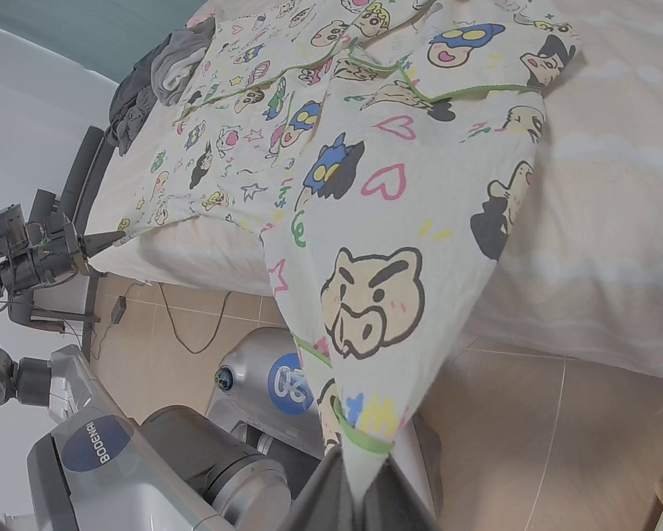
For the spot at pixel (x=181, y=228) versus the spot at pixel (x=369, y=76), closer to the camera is the spot at pixel (x=369, y=76).
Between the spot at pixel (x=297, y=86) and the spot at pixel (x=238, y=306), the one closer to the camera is the spot at pixel (x=297, y=86).
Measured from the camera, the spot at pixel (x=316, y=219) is 129 millimeters away.
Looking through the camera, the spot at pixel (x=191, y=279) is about 465 millimeters away.
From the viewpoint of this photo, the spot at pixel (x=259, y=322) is 833 millimeters away.
